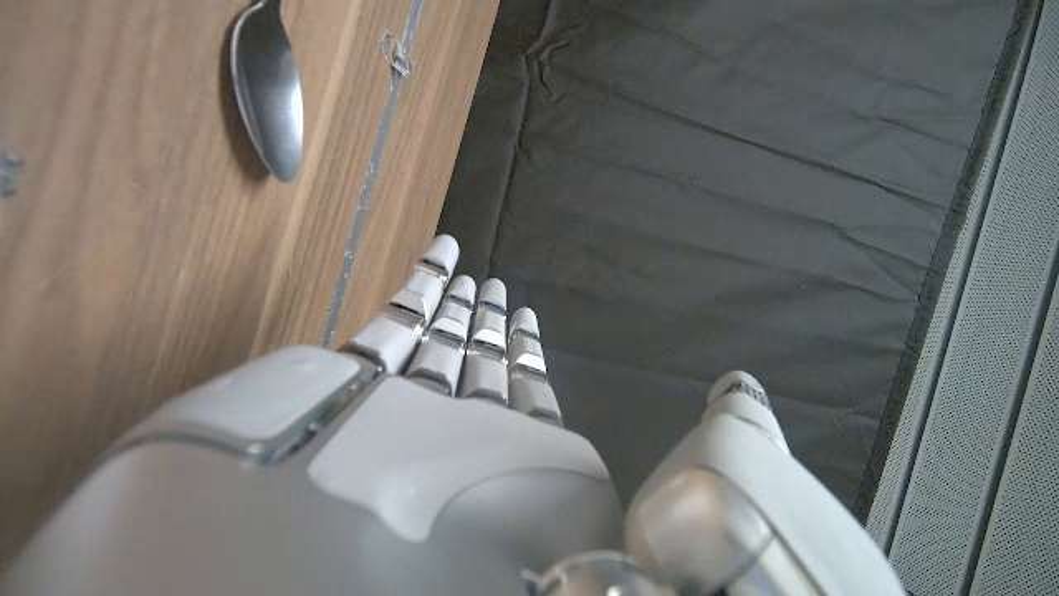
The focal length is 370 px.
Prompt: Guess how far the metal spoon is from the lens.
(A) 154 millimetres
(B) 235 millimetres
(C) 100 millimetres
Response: A

